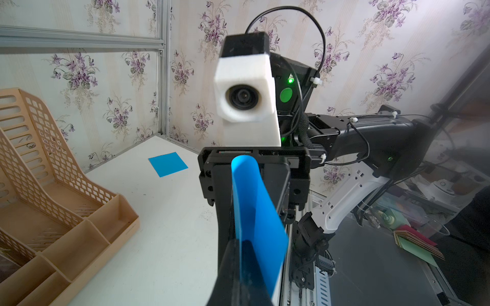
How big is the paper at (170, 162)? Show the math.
True size ≈ 11.3 cm
Endpoints: (154, 168), (181, 159)
Size in the image = √((181 - 154)² + (168 - 159)²) = 28 px
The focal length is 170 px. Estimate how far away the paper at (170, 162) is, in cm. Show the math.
Depth = focal length × true size / size in the image = 170 × 11.3 / 28 = 68.6 cm
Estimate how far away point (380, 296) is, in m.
0.51
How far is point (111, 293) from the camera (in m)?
0.37
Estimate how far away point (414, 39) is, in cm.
51.3
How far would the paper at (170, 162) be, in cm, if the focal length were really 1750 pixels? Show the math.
Depth = focal length × true size / size in the image = 1750 × 11.3 / 28 = 706.2 cm
